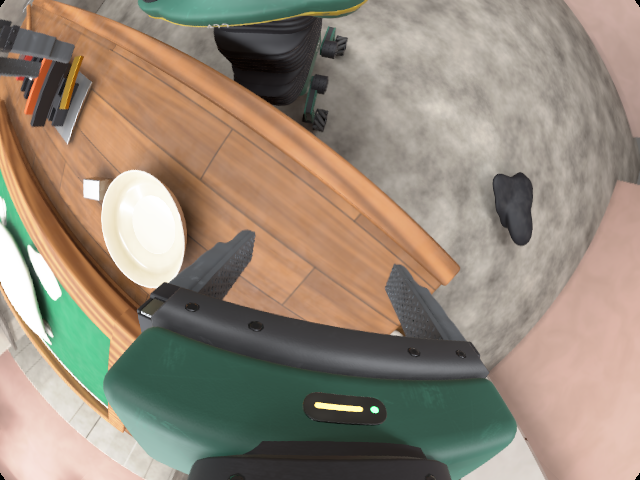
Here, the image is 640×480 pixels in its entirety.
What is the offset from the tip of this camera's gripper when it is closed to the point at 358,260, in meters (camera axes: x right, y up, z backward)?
(0.075, -0.024, -0.290)

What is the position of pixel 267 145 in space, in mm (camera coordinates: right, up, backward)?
(-97, 175, -411)

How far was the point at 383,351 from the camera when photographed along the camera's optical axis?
6.6 centimetres

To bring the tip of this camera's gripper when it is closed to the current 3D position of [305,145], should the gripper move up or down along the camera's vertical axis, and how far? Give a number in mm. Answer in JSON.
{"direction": "up", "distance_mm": 185}

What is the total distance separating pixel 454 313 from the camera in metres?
1.513

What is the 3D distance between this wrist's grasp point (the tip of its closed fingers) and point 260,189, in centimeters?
29.8

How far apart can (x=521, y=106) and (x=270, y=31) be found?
5.521 feet

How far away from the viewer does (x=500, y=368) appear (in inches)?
65.17

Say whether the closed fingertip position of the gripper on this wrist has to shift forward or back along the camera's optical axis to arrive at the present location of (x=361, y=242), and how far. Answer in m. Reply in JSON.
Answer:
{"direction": "forward", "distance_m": 0.278}

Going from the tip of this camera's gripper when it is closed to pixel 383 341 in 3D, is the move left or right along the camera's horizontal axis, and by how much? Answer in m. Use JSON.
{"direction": "right", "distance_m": 0.018}

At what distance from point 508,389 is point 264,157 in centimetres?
262.9

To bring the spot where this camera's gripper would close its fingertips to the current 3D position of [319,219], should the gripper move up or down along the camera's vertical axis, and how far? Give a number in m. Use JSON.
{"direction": "up", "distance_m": 0.056}

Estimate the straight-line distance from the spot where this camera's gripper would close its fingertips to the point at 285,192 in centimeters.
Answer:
28.1

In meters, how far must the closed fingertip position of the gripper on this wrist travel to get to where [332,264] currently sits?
0.296

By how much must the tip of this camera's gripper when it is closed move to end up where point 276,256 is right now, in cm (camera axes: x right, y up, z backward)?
(-9.0, -1.6, -29.0)

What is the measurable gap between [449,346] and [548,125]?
2.157 m

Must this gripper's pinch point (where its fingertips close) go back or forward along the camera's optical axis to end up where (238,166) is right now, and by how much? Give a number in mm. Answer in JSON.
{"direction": "forward", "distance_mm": 238}

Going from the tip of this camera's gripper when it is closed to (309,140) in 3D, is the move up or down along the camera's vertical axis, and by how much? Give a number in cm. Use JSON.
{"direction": "up", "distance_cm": 19.4}

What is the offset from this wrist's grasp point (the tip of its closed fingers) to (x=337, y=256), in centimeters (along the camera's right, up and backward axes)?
(3.3, -1.6, -28.8)

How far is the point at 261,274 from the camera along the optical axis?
488mm
